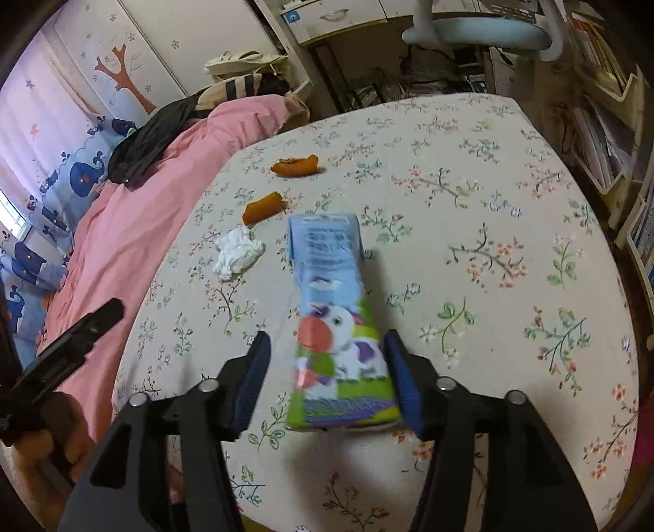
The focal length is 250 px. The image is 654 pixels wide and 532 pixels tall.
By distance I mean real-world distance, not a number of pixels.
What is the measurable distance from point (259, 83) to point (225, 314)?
2.636ft

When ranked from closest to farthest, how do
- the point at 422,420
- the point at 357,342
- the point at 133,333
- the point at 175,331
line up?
the point at 422,420, the point at 357,342, the point at 175,331, the point at 133,333

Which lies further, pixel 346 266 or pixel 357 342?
pixel 346 266

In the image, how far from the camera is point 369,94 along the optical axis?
1.103 metres

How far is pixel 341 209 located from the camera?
0.725ft

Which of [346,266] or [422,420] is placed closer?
[422,420]

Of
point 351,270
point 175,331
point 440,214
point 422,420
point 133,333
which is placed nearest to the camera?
point 422,420

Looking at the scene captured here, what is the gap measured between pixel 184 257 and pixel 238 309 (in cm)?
15.2

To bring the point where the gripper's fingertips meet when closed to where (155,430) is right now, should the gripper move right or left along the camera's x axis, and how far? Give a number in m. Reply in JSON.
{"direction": "left", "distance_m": 0.057}

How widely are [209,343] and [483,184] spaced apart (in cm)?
26.8

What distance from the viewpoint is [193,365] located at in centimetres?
18.6

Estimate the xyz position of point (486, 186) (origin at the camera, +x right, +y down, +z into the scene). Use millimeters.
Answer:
(132, -74, 169)

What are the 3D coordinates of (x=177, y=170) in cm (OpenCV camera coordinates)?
(-32.0, -22.3, 43.5)

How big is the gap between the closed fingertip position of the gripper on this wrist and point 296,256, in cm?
4.9

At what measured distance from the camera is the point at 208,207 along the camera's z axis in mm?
347

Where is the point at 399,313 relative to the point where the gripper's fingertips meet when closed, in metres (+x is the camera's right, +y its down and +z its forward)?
(0.042, -0.014, 0.017)

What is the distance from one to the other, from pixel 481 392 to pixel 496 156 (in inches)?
8.23

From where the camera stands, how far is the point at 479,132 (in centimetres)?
20.8

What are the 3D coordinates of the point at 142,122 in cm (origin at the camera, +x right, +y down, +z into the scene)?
(-114.5, -94.4, 102.4)

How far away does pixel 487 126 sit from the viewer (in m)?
0.209

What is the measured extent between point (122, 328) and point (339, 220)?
1.068ft

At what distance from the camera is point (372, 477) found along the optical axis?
0.314 ft

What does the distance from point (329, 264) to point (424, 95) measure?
4.673 feet

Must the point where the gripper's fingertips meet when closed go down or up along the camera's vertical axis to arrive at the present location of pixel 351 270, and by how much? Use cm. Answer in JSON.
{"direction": "up", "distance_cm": 3.9}

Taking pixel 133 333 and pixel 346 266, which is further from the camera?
pixel 133 333

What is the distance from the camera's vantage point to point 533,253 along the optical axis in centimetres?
12.3

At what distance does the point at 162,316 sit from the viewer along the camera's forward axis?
0.800 ft
